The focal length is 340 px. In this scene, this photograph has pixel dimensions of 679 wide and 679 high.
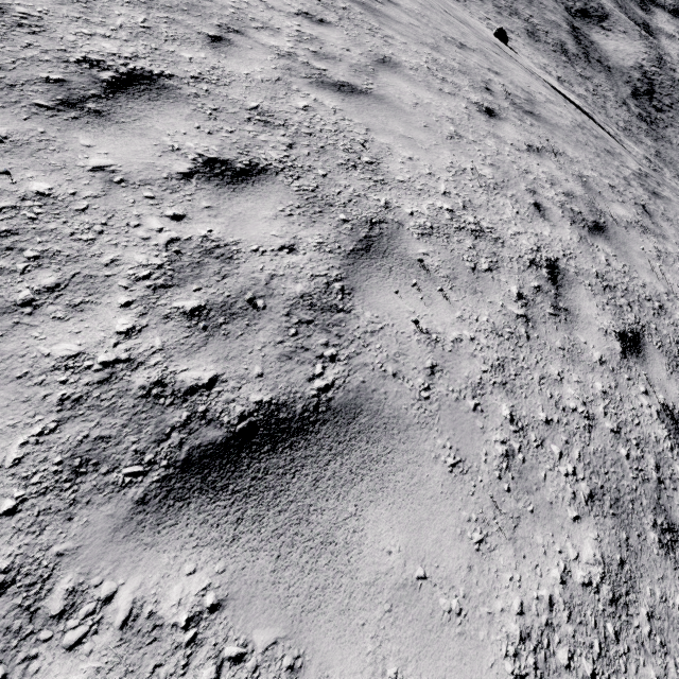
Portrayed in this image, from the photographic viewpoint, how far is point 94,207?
190cm

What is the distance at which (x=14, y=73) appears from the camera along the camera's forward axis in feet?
7.07

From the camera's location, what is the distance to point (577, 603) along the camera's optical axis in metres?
1.76

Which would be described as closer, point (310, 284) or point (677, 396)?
point (310, 284)

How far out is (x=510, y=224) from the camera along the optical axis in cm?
374

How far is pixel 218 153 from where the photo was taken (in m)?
2.50

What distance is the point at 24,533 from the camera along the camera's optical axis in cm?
116

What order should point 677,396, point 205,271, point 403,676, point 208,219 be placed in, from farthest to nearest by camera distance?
1. point 677,396
2. point 208,219
3. point 205,271
4. point 403,676

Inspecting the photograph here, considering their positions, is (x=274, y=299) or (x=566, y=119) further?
(x=566, y=119)

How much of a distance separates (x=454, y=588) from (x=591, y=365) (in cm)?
237

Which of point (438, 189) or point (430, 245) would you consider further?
point (438, 189)

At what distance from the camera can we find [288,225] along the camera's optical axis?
239 cm

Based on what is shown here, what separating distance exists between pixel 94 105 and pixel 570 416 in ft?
13.0

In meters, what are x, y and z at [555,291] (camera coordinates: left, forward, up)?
(-2.15, 3.38, 0.48)

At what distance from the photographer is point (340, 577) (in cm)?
141

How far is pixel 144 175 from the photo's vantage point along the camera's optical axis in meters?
2.14

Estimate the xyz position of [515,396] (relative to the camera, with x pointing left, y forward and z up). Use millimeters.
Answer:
(-1222, 2363, -395)

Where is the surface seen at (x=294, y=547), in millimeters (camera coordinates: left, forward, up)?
(187, 1409, -865)

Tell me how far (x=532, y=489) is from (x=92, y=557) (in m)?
2.17

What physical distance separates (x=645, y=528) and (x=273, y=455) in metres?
2.51

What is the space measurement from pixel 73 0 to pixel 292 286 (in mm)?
3140

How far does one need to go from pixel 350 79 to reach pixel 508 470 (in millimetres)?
4559

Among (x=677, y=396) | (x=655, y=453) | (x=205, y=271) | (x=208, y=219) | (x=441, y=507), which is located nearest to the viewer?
(x=441, y=507)
